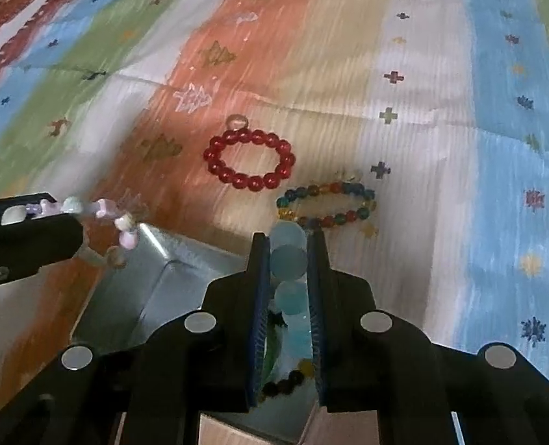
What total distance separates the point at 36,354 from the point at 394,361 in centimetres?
28.1

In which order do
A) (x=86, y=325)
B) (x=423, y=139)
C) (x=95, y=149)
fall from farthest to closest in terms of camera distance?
(x=95, y=149) > (x=423, y=139) > (x=86, y=325)

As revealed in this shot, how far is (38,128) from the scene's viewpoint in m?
0.38

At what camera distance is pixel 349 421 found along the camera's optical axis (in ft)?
0.75

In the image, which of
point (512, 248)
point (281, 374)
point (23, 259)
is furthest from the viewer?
point (512, 248)

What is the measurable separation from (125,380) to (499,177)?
31.7 centimetres

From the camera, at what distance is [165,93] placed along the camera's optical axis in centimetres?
37.7

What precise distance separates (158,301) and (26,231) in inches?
6.51

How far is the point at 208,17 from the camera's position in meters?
0.43

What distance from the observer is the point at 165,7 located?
1.496 feet

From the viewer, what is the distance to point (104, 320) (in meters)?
0.23

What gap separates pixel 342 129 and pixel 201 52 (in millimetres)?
186

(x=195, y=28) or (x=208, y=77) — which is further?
(x=195, y=28)

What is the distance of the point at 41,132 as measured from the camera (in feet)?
1.22

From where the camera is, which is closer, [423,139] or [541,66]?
[423,139]

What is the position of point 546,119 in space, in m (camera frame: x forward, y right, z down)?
(0.316, 0.266, -0.091)

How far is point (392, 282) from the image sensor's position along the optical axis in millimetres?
271

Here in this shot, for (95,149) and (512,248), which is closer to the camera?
(512,248)

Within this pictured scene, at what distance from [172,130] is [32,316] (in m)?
0.21

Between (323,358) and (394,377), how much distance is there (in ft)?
0.05

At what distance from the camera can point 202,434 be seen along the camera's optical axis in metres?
0.23

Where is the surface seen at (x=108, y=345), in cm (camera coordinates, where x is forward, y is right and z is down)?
(23.8, -10.8, 8.4)

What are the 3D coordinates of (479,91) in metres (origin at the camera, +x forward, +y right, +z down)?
(0.341, 0.203, -0.124)
